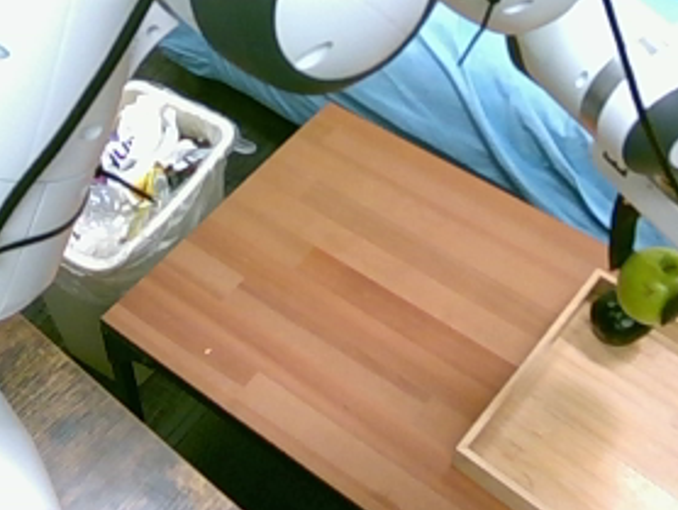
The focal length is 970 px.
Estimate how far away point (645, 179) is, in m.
0.83
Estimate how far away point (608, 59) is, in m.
0.67
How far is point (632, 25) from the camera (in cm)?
67.8
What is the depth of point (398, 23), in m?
0.39
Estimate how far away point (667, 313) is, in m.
0.87
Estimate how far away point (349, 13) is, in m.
0.36
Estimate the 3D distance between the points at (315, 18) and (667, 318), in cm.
64.7
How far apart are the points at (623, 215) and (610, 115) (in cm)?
25.3
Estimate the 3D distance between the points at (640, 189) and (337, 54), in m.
0.56
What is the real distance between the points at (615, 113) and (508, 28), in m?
0.18
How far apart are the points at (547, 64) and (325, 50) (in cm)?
39.1
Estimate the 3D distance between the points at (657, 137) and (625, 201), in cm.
24.3
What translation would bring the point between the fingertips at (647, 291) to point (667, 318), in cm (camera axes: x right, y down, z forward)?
0.3, 1.9, -3.4
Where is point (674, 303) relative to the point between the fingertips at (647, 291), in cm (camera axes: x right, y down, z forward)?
0.3, 0.4, -4.9
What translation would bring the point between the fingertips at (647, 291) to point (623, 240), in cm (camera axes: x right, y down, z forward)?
-2.5, -4.8, -0.5
